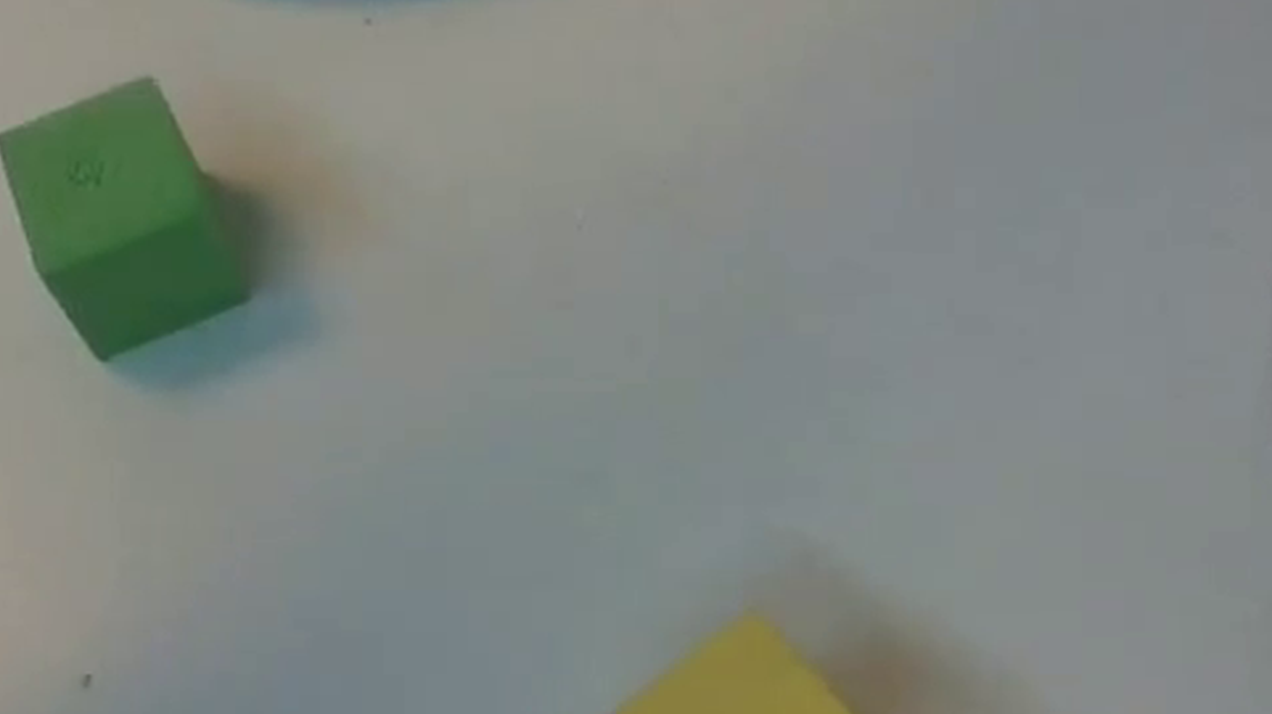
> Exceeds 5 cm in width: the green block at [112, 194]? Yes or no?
no
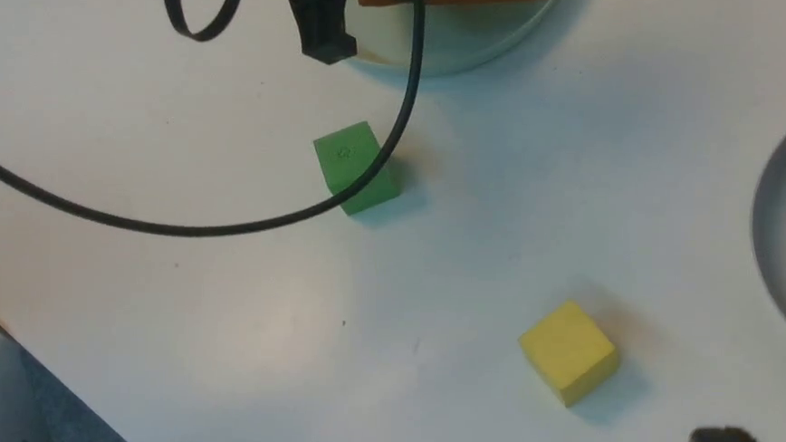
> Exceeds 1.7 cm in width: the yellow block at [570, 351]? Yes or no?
yes
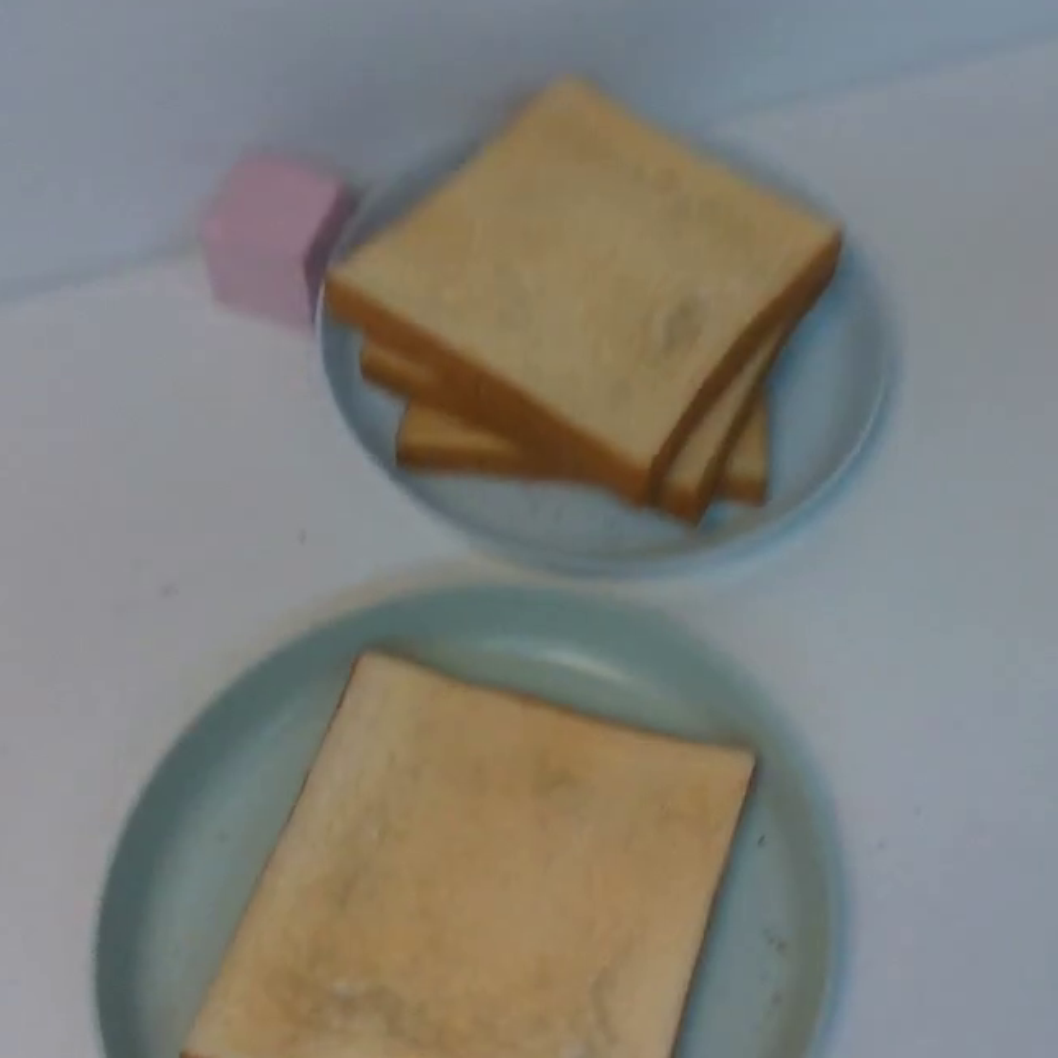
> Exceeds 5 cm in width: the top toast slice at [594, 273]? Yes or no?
yes
